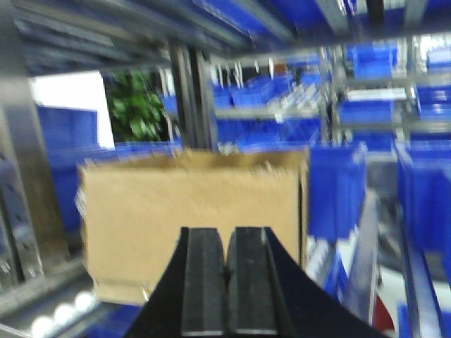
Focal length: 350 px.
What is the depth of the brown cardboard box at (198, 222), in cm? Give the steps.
Physical span ≈ 32.3 cm
Endpoints: (84, 238), (307, 208)
Apparent span = √((307 − 84)² + (238 − 208)²) = 225 px
Distance = focal length × physical span / apparent span = 350 × 32.3 / 225 = 50.2 cm
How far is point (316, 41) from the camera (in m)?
0.919
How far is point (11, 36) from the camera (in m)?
0.481
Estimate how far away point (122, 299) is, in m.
0.516
